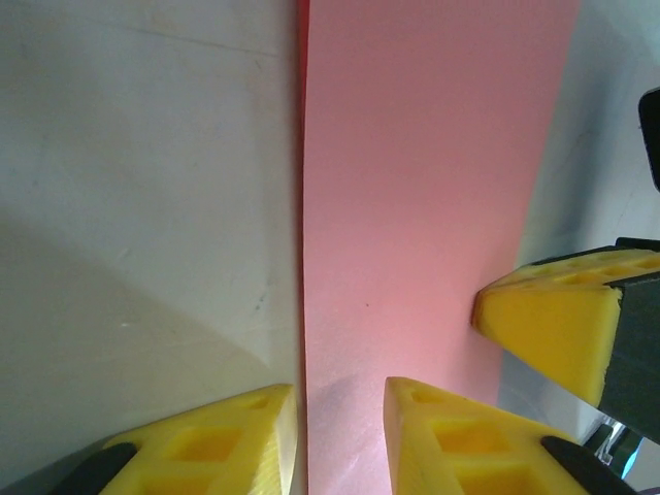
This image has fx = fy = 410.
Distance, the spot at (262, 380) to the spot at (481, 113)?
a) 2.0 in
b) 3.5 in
b

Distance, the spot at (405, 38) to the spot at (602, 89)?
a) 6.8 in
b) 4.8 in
b

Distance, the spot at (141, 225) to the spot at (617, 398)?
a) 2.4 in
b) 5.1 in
b

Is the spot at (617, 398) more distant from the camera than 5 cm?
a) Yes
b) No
a

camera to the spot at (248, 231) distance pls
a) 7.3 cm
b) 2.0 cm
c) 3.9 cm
a

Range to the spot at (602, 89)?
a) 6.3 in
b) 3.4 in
a

